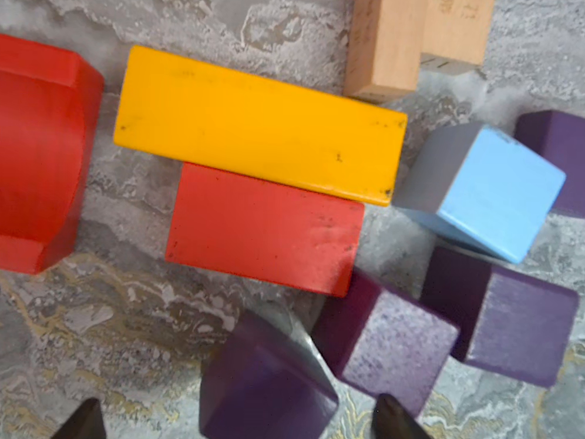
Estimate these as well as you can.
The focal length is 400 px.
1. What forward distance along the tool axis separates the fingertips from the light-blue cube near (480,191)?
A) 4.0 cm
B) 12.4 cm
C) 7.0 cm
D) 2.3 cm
A) 4.0 cm
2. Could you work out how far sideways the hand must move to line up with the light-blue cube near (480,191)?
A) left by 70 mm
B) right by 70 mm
B) right by 70 mm
